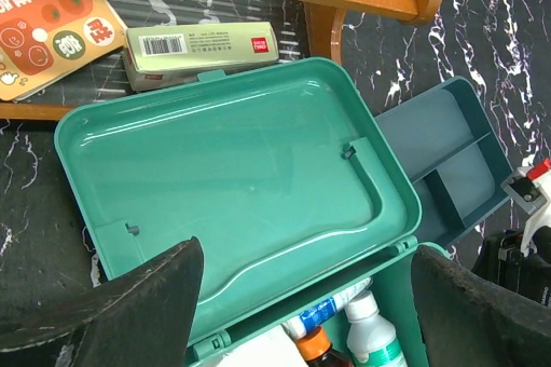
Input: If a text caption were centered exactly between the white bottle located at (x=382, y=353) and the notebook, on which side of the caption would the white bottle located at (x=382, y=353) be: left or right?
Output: Right
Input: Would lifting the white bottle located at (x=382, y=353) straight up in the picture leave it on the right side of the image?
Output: Yes
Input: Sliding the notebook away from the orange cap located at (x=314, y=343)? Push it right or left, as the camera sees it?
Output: Left
